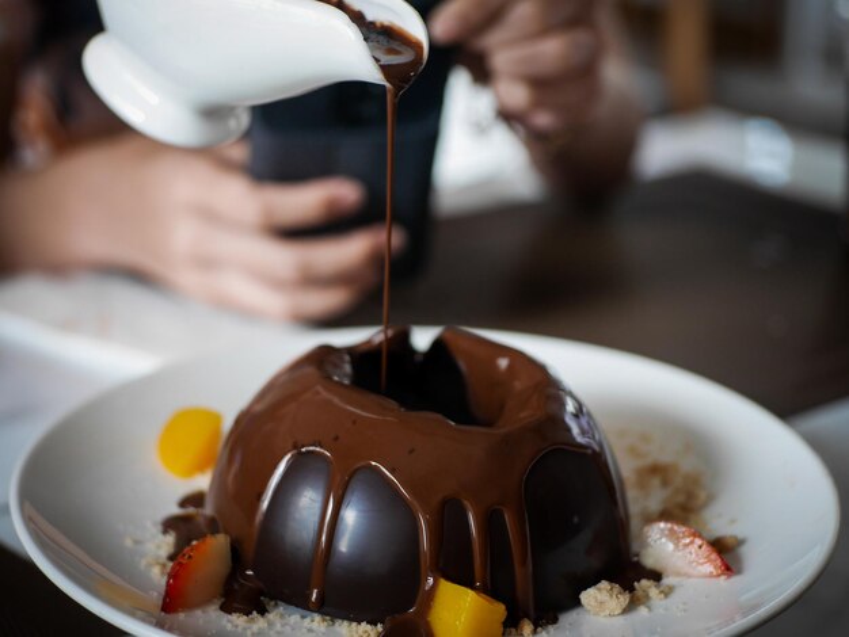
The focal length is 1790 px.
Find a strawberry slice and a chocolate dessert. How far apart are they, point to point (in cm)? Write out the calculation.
Strawberry slice: at (680, 552), depth ≈ 46.8 cm
Chocolate dessert: at (417, 483), depth ≈ 44.7 cm
Offset across the image ≈ 7.2 cm
Depth offset = 46.8 − 44.7 = 2.1 cm
Total distance = √(offset across the image² + depth offset²) = √(7.2² + 2.1²) = 7.5 cm
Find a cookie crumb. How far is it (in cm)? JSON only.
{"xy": [605, 599], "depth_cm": 44.9}
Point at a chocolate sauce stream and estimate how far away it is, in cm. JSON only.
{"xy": [388, 237], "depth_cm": 49.0}
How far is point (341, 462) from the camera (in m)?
0.457
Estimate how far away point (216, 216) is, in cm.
73.9
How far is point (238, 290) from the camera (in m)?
0.716
